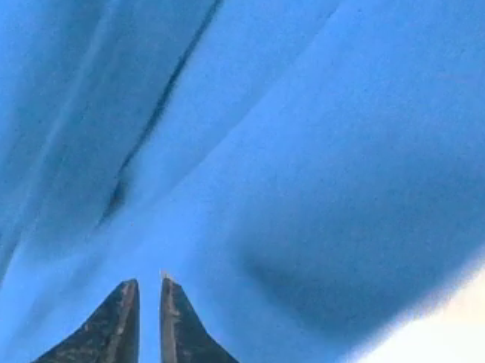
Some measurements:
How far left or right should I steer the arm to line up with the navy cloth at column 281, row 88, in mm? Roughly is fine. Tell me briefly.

Roughly 34 mm right for the navy cloth at column 281, row 88.

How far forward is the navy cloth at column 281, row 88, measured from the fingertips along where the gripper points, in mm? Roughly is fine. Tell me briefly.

About 44 mm, forward only.

